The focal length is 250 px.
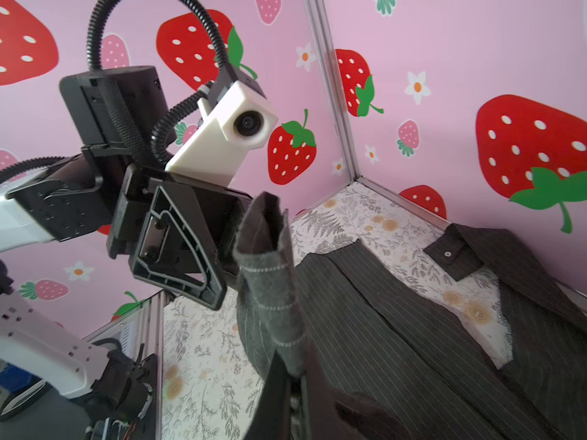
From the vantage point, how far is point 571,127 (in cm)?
31.8

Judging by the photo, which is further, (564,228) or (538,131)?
(564,228)

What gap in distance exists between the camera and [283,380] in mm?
73

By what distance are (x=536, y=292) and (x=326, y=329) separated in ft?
1.18

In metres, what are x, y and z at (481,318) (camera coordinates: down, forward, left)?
(0.156, 0.417, -0.318)

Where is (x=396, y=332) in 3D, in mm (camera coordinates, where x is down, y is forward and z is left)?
(189, 445, -186)

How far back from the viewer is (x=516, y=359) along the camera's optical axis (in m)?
0.35

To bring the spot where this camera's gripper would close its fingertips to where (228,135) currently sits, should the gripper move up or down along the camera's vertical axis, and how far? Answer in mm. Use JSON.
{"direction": "up", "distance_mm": 102}

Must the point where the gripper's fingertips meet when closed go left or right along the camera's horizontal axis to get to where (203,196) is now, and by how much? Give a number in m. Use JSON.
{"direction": "left", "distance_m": 0.066}

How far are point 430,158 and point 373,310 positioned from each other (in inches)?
13.61

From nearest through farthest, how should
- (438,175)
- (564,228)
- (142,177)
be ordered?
1. (142,177)
2. (564,228)
3. (438,175)

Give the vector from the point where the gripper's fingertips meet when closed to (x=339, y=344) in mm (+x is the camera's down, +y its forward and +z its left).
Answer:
(172, 376, -87)

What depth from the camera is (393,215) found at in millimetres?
661

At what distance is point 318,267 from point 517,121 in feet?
1.45

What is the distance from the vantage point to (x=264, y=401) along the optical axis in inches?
2.58

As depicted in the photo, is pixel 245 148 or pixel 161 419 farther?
pixel 161 419

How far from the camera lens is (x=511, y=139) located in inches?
15.26

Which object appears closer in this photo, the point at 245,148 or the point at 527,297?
the point at 245,148

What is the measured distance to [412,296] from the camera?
18.43 inches

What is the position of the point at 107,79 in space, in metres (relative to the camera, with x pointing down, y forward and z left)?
(-0.095, 0.177, 0.135)

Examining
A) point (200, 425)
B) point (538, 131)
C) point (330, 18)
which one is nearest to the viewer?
point (538, 131)

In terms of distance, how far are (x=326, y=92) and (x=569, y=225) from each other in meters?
0.61

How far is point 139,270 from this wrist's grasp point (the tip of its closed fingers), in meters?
0.12

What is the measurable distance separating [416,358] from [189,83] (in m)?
0.71

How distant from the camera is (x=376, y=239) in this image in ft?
2.04

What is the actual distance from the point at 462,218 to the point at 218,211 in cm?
57.4

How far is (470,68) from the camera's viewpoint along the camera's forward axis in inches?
15.40
